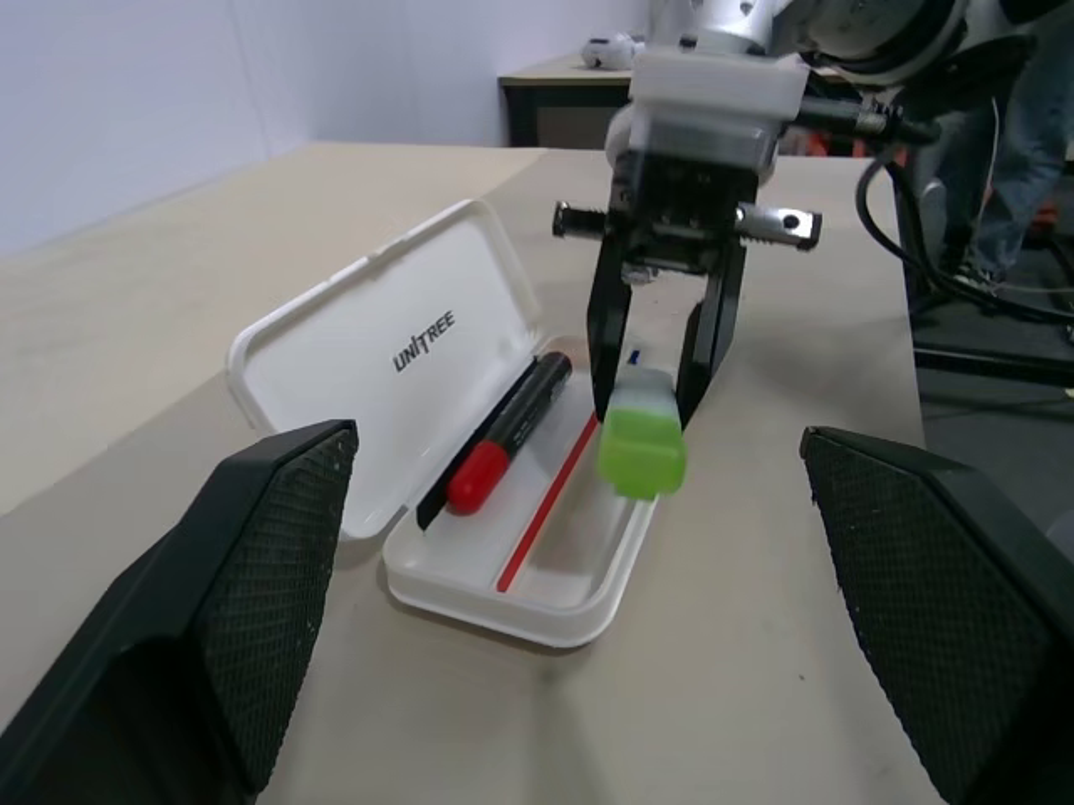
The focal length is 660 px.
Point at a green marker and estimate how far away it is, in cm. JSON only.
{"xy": [643, 445], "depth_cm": 21.1}
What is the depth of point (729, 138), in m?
0.207
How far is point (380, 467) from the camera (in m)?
0.259
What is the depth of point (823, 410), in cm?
31.7
